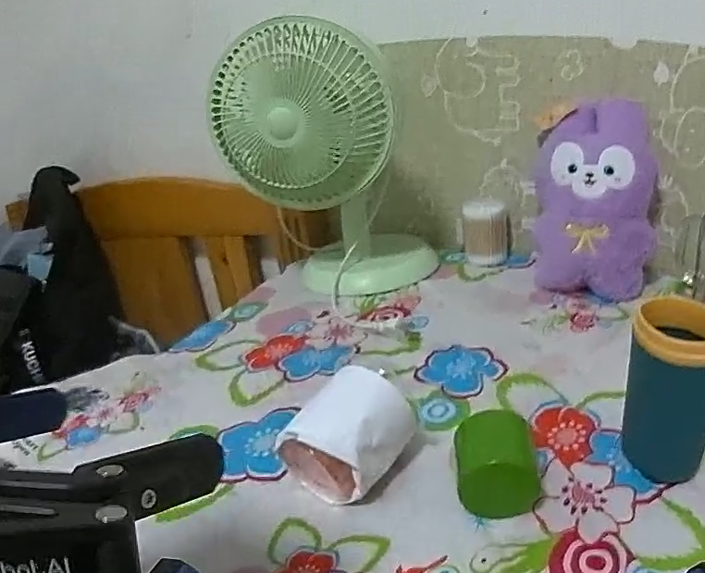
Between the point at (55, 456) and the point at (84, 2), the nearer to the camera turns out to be the point at (55, 456).
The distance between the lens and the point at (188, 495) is one hundred fifty millimetres.
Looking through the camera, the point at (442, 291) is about six hundred thirty-seven millimetres away.
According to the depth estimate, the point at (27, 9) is one thousand fifty-one millimetres from the camera.
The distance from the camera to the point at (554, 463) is three hundred forty-seven millimetres.
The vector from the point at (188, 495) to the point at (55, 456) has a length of three hundred eighty-four millimetres.
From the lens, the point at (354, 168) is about five hundred ninety millimetres away.
